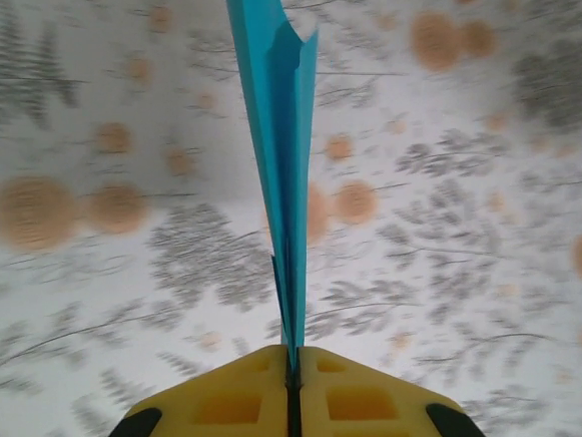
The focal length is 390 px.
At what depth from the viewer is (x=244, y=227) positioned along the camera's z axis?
0.779ft

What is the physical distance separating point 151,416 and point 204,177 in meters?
0.182

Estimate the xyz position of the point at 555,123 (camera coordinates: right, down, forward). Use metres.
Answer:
(0.222, -0.080, 0.328)

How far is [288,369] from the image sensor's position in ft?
0.263

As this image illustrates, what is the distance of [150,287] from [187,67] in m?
0.132

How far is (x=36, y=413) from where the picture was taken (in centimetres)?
19.5

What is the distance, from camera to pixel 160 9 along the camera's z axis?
0.232 meters

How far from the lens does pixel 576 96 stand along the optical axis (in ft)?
1.111

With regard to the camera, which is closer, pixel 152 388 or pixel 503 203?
pixel 152 388

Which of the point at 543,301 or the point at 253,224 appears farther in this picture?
the point at 543,301

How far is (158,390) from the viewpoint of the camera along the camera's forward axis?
215 mm

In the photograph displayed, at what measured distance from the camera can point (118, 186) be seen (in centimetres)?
21.7

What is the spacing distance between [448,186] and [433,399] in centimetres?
24.6

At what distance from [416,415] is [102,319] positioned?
0.633ft

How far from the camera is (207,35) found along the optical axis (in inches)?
9.43

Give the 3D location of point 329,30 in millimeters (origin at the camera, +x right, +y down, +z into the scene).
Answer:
(26, -129, 267)

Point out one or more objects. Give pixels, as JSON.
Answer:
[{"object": "folded teal paper", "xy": [282, 160]}]

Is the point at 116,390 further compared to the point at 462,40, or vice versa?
the point at 462,40
